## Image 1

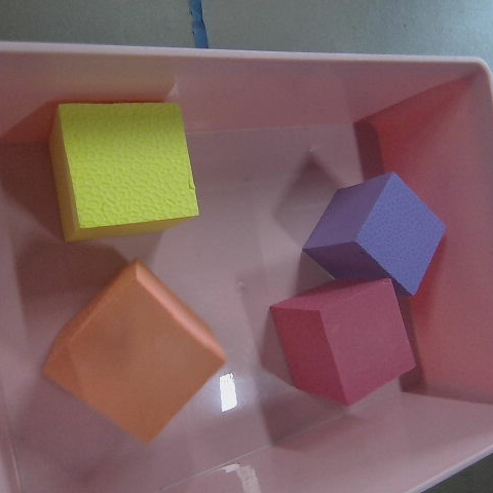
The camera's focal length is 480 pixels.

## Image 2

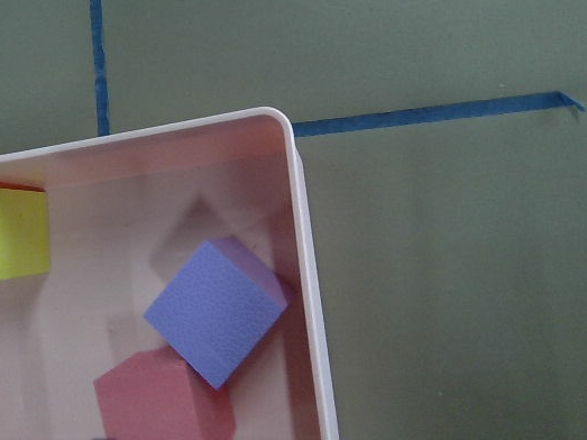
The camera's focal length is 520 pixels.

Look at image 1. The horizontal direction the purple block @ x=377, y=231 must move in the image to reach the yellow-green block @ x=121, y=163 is left.
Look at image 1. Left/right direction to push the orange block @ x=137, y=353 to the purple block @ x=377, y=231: right.
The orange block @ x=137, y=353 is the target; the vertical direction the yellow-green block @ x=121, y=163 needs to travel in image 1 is down.
